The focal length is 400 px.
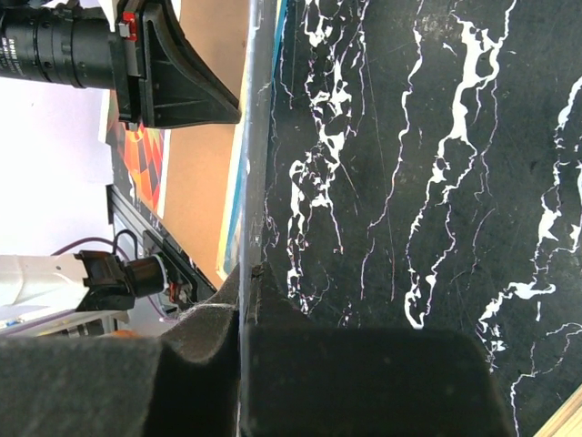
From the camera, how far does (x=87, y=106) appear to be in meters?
0.742

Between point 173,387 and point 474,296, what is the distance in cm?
24.0

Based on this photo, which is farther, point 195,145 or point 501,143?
point 195,145

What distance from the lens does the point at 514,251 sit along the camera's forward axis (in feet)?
0.724

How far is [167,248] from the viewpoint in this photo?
63.9cm

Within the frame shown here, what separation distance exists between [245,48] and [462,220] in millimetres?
254

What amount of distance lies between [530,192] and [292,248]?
0.689ft

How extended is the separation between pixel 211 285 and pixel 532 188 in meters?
0.406

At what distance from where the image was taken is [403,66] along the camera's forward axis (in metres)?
0.254

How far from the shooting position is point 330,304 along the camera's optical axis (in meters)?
0.346

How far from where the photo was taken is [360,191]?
11.73 inches

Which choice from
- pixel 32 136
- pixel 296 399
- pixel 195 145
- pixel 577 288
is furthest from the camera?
pixel 32 136

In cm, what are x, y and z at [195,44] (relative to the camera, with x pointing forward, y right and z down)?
(44.2, -10.9, -19.7)

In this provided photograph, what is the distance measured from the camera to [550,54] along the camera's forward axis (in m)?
0.193

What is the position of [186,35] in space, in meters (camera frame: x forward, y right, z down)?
(0.453, -0.121, -0.212)

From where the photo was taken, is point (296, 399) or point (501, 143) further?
point (501, 143)

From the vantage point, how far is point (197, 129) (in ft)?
1.549
